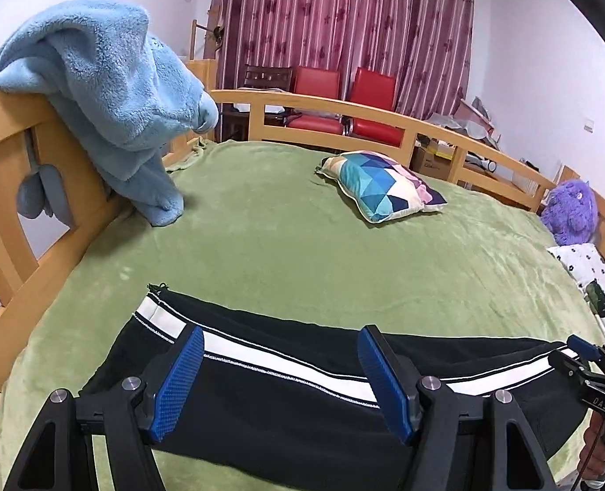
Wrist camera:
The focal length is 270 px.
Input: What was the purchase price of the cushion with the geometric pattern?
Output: The purchase price of the cushion cannot be determined from the photo.
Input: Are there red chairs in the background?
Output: Yes, there are.
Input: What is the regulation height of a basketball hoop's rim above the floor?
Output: The regulation height of a basketball rim is 10 feet, or approximately 3.05 metres, above the floor.
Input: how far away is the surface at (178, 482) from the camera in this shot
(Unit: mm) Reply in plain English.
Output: It's 188 millimetres away.
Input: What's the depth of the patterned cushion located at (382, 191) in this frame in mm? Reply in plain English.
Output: Somewhere near 726 millimetres.
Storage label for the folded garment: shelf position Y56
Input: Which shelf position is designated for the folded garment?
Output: The folded garment is designated for shelf position Y56.
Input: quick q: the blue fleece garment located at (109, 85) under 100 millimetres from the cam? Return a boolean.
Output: false
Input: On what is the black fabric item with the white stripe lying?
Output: On the green bedding.
